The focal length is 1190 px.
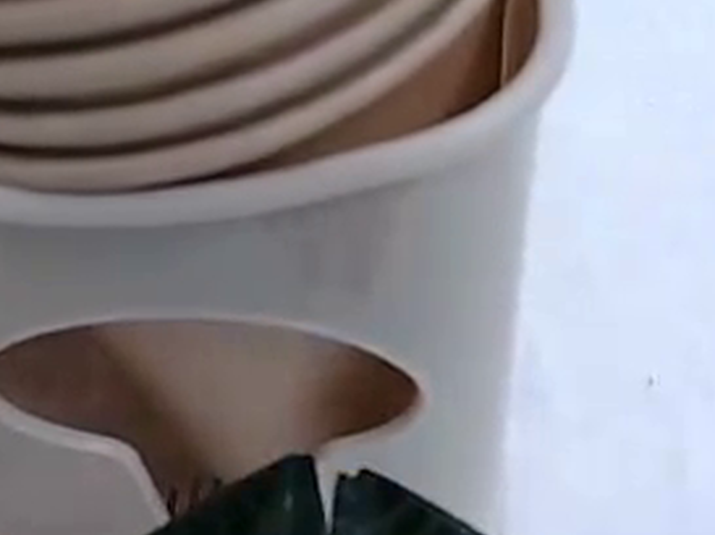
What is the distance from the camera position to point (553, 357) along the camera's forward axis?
27.1 cm

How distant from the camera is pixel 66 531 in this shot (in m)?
0.168

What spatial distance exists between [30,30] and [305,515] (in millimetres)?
62

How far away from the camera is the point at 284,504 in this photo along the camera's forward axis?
126mm

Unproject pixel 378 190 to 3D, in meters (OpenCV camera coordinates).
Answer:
(0.002, -0.007, 0.108)

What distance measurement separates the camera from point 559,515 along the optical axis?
0.248 meters

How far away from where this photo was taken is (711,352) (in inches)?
10.59

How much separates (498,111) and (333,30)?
0.060 ft

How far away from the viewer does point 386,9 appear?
0.320 ft

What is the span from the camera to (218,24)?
93 millimetres

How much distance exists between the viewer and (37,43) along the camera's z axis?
0.095 metres

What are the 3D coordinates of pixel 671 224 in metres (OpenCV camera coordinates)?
(0.077, -0.011, 0.291)

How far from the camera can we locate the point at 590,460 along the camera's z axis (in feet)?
0.838

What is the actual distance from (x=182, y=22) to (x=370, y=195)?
0.025m

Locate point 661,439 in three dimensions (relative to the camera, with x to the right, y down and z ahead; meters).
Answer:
(0.066, 0.037, 0.257)
